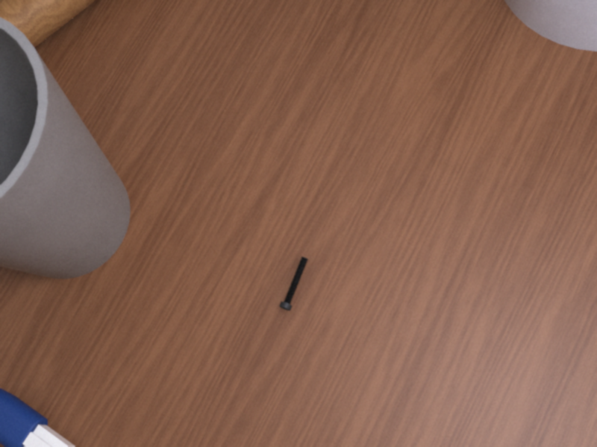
Q1. Tell me the distance between the camera and the bolt near (294, 284). Give it in cm.
A1. 29.0

Q2. Tell me the distance between the camera and point (178, 79). Give it in cm.
A2. 32.8

Q3. Tell me the distance between the camera and point (45, 161). Give it in cm.
A3. 22.2

Q4. Tell me the distance between the camera and point (533, 262). Give it in cm.
A4. 28.3

Q5. Tell me the distance between the camera and point (18, 181). Give it in cm.
A5. 21.3

Q6. Tell me the distance between the camera and point (588, 43). Give it in cm.
A6. 30.0

